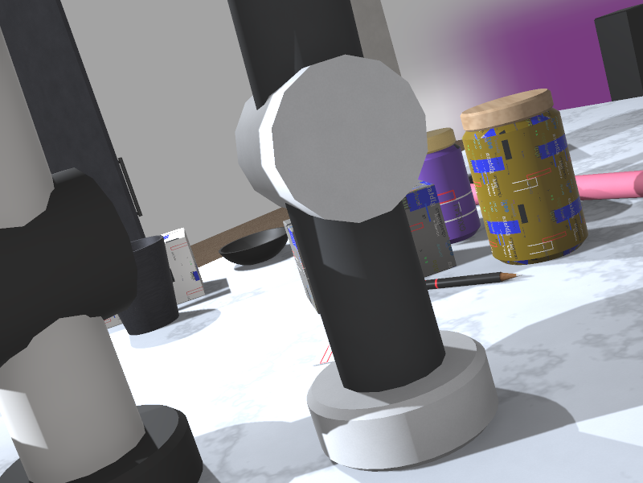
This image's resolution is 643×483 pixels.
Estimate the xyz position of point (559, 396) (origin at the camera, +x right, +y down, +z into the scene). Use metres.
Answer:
(0.124, 0.081, 0.405)

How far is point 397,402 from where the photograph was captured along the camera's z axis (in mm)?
373

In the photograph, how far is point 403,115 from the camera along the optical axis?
359 millimetres

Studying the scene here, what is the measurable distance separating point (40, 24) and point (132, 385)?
1665mm

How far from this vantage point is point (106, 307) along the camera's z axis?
41.1 cm

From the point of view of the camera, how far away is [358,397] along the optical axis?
39.3cm

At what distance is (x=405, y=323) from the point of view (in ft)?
1.264

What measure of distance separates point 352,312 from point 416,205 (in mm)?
298

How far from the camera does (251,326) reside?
69.4cm

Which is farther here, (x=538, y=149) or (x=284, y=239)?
(x=284, y=239)

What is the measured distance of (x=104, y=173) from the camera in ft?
6.863

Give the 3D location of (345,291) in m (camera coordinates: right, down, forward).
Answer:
(0.012, 0.024, 0.381)

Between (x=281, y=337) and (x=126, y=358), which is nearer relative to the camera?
(x=281, y=337)

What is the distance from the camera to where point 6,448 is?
22.79 inches

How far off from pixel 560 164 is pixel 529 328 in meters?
0.164

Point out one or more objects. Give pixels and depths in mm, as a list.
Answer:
- pen (469, 280): 616 mm
- bowl (256, 252): 914 mm
- jar (524, 178): 602 mm

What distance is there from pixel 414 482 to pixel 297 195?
5.78 inches

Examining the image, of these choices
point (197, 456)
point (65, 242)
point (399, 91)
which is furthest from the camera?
point (197, 456)
